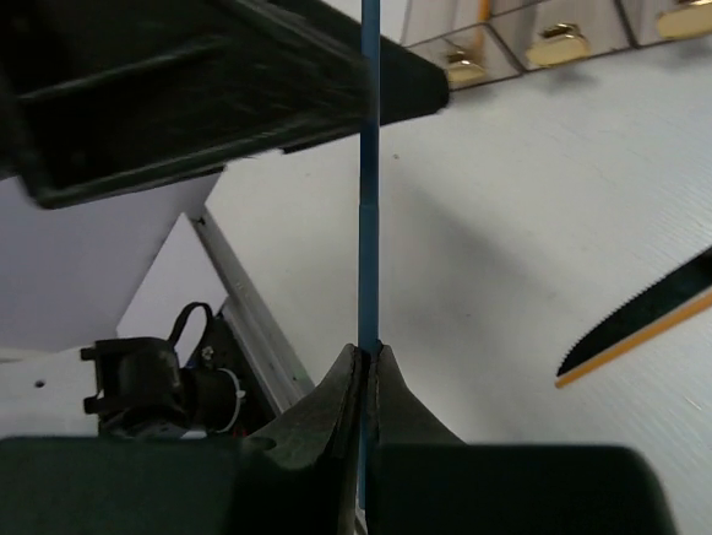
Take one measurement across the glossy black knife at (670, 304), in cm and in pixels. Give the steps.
True size ≈ 2.7 cm
Edge pixels: (658, 281), (680, 322)
Size in pixels = √((680 - 658)² + (322 - 281)²) = 47 px
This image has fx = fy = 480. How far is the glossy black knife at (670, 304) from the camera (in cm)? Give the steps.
Depth = focal length × true size / size in pixels = 480 × 2.7 / 47 = 27.6 cm
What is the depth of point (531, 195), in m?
0.348
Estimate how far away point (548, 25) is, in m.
0.308
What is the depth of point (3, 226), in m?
0.561
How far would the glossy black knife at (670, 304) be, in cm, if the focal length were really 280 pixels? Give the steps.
Depth = focal length × true size / size in pixels = 280 × 2.7 / 47 = 16.1 cm
